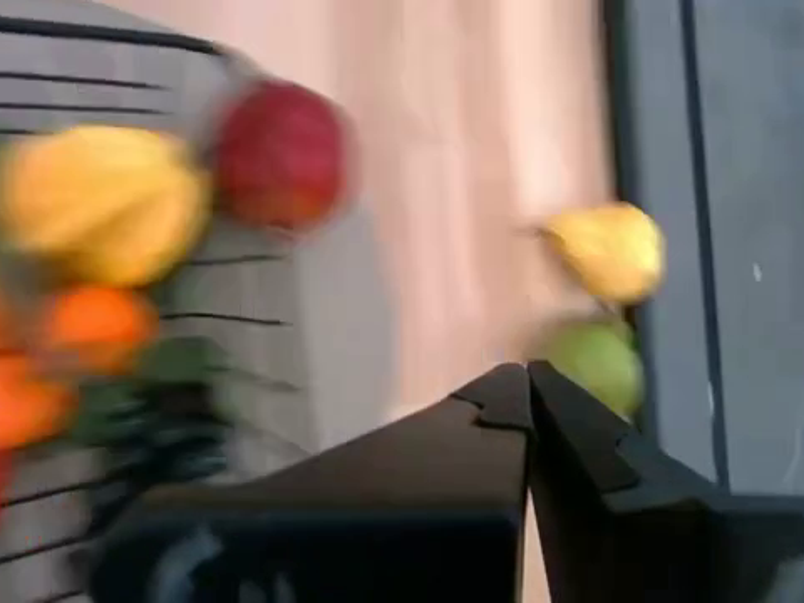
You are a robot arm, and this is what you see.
the yellow ridged fruit seen at (608, 242) est. width (cm) = 7
the yellow ridged fruit seen at (608, 242) camera range (cm) = 39
measured distance the yellow ridged fruit seen at (608, 242) to the red apple seen at (280, 144) (cm) = 24
